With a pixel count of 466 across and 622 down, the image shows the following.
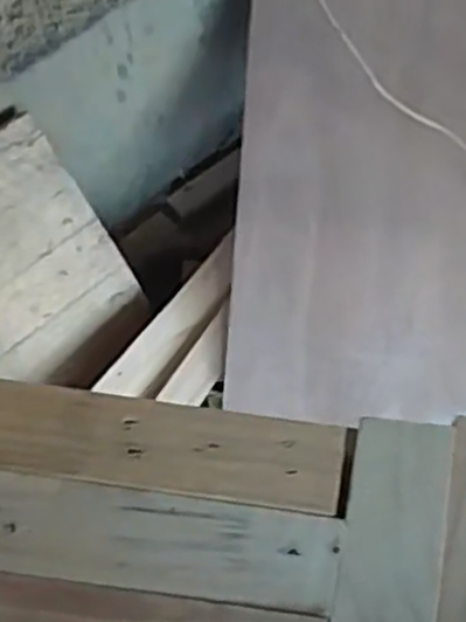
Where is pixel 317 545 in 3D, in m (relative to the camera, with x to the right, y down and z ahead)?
(0.049, 0.139, 0.459)

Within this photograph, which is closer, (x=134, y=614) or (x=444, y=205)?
(x=134, y=614)

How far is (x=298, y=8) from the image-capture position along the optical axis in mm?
1216

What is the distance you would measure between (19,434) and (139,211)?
1062mm

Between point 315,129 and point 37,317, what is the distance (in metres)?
0.513

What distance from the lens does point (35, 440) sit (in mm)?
502

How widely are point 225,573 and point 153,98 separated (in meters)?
1.077

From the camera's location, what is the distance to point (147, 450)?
495mm

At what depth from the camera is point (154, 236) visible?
1487 mm

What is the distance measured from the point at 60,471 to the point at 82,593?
0.076 m

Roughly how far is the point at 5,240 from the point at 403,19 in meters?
0.666

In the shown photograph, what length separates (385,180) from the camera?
4.054 feet

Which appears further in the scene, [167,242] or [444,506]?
[167,242]

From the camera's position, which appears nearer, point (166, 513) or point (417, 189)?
point (166, 513)

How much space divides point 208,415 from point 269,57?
881 millimetres

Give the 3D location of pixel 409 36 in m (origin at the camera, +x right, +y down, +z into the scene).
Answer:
(0.262, -0.398, 1.222)

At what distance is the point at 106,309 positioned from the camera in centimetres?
136.0

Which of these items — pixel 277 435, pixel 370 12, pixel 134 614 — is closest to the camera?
pixel 134 614

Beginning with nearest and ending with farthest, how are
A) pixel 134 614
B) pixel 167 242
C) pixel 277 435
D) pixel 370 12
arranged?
pixel 134 614 < pixel 277 435 < pixel 370 12 < pixel 167 242

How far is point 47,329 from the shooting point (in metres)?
1.300

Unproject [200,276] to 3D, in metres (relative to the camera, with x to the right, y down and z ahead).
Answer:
(-0.051, -0.053, 1.356)

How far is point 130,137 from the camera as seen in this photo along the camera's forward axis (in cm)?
141.9

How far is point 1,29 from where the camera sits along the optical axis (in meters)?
1.217
